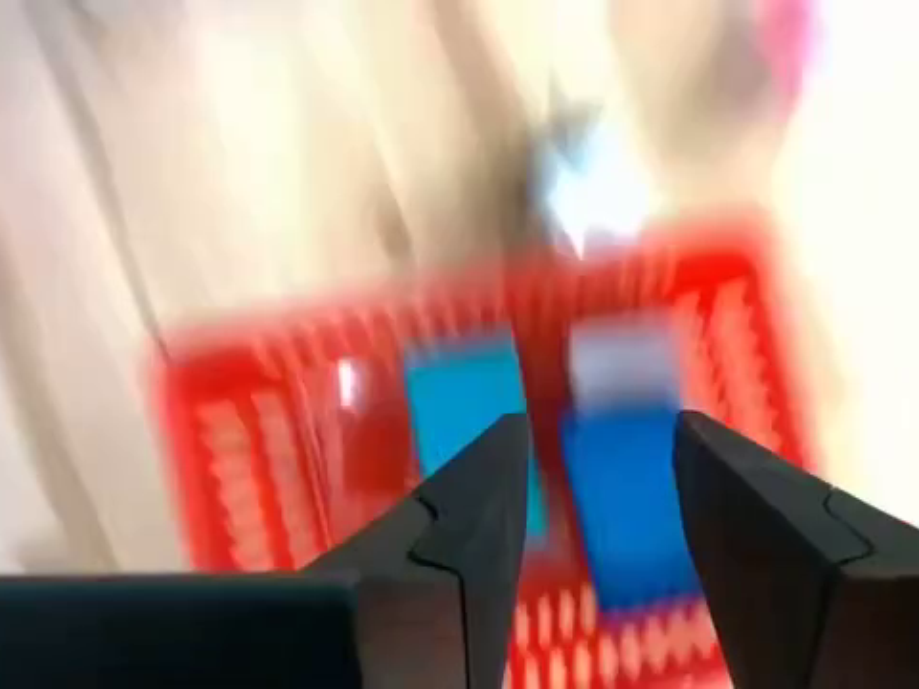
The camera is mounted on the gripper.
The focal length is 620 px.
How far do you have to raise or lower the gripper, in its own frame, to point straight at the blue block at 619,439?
down 0.040 m

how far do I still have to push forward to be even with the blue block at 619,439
0.070 m

